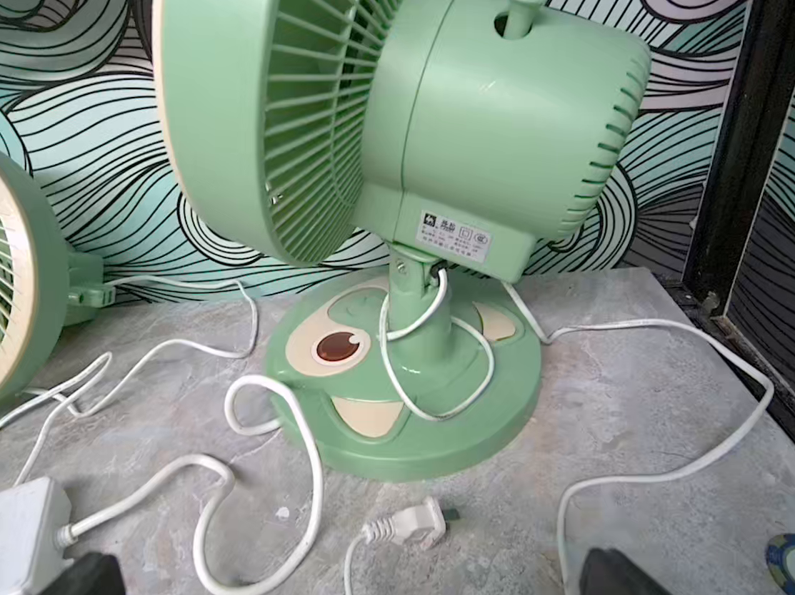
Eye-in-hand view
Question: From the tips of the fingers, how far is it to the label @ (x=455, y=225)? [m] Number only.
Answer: 0.208

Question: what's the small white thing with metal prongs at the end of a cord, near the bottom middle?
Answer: it's an electrical plug.

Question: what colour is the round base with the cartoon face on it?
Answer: the base is light green, with cream parts on the face.

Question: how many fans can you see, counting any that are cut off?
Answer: there are two fans, one of them cut off at the left edge.

